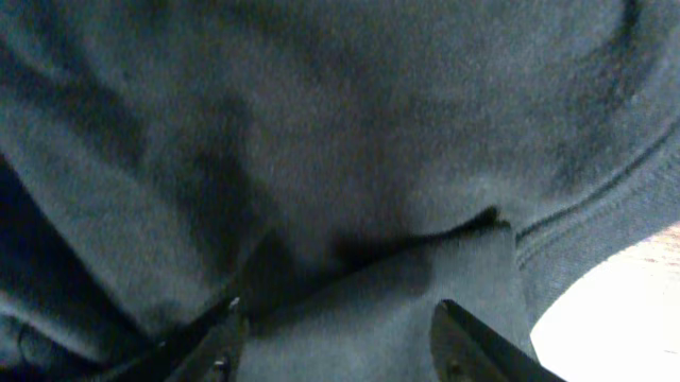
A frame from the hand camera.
Are the gripper and the fabric at pixel <253, 143> aligned to within 3 centimeters? Reply YES or NO. NO
How far ahead along the tool axis is the fabric at pixel <253, 143> from the TCP? Around 2.8 centimeters to go.
